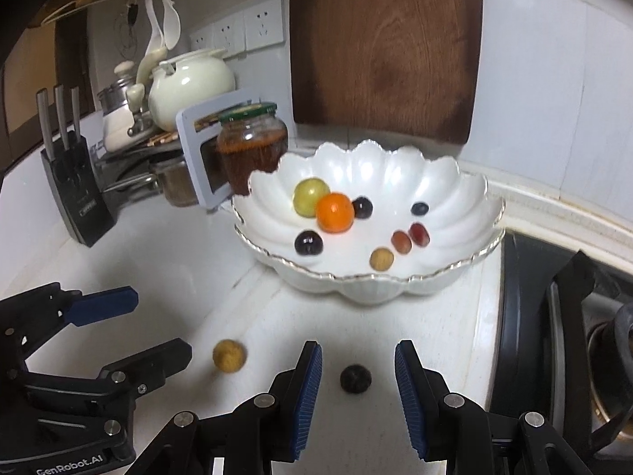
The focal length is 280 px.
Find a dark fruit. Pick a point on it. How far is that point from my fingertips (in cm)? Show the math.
Where the fingertips would meet: at (360, 349), depth ≈ 12.9 cm
Dark fruit: at (355, 379), depth ≈ 18.6 cm
Forward = object depth - fingertip depth = 18.6 - 12.9 = 5.7 cm
Right of the fingertips ≈ -0.3 cm
Down from the fingertips ≈ 3.9 cm
Total distance = √(forward² + right² + down²) = √(5.7² + (-0.3)² + 3.9²) = 6.9 cm
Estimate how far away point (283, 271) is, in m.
0.204
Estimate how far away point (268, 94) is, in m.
0.400
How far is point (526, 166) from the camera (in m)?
0.319
